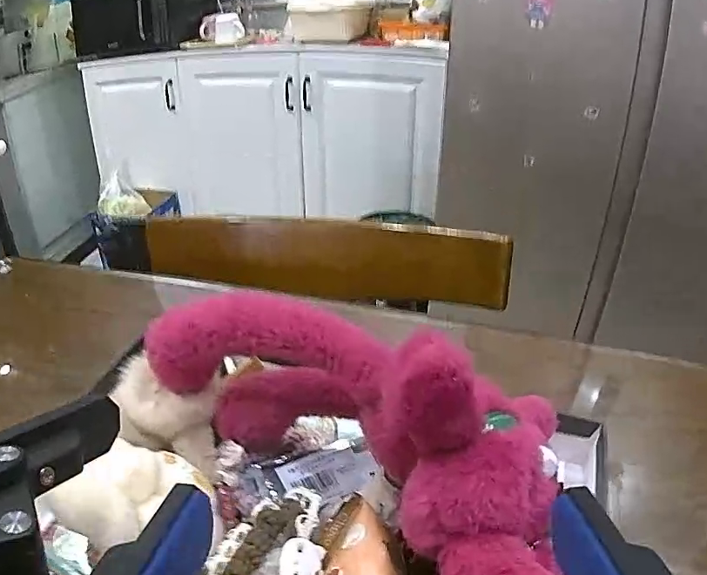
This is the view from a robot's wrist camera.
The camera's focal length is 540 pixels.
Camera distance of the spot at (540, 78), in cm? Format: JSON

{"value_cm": 99}

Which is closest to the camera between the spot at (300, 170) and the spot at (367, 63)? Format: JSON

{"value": "spot at (367, 63)"}

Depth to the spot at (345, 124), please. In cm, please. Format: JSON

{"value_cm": 160}

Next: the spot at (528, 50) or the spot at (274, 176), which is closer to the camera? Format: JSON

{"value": "spot at (528, 50)"}

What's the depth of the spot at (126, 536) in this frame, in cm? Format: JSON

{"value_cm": 20}

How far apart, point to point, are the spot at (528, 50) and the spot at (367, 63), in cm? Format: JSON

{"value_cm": 62}

